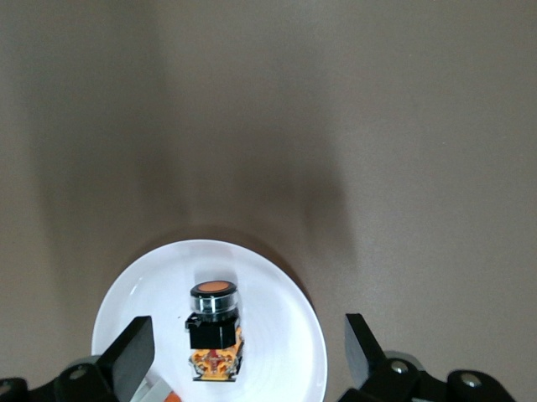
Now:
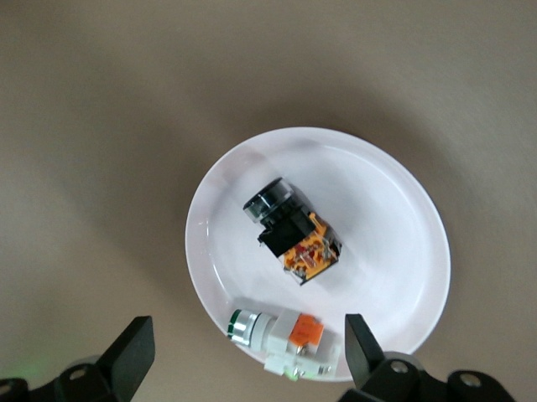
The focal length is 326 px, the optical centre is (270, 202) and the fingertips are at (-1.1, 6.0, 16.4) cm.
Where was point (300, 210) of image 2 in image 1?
[233, 324]
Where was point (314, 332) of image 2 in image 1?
out of view
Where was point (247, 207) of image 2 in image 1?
[195, 296]
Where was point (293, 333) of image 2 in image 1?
out of view
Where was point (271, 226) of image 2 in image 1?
[203, 322]
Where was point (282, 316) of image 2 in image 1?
[156, 386]
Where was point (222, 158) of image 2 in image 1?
[201, 239]
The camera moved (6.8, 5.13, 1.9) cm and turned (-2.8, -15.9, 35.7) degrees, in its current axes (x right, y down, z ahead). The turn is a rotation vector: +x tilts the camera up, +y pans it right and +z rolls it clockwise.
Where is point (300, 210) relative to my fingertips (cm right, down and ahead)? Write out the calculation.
Same point in image 1: (233, 324)
Lens distortion: small
Without the rotation = (233, 324) rotated by (2.8, 15.9, -35.7) degrees = (394, 282)
Disparity in x = 394 - 300 = 94 px
Pixels from centre = 394 - 270 = 124 px
Depth = (focal length · move right - pixels from centre · move ahead) / disparity = (326 · 6.8 - 124 · 1.9) / 94 = (2216.8 - 235.6) / 94 = 1981.2 / 94 = 21.1 cm
Right of the camera = (x - centre x) · depth / focal length = (300 - 270) · 21.1 / 326 = 1.9 cm
Down from the camera = (y - centre y) · depth / focal length = (210 - 202) · 21.1 / 326 = 0.5 cm
Offset = (right, down, depth) - fingertips = (1.9, 0.5, 21.1) - (-1.1, 6.0, 16.4) = (3.0, -5.5, 4.7) cm
Would closing now pinch that exact spot? no
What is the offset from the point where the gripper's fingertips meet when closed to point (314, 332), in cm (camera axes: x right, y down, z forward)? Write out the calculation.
Same point in image 1: out of view, so can't triangulate
Depth by eye ≈ 23.4 cm
Right of the camera = (x - centre x) · depth / focal length = (314 - 270) · 23.4 / 326 = 3.2 cm
Down from the camera = (y - centre y) · depth / focal length = (332 - 202) · 23.4 / 326 = 9.3 cm
Offset = (right, down, depth) - fingertips = (3.2, 9.3, 23.4) - (-1.1, 6.0, 16.4) = (4.3, 3.3, 7.0) cm
Would closing now pinch that exact spot? no
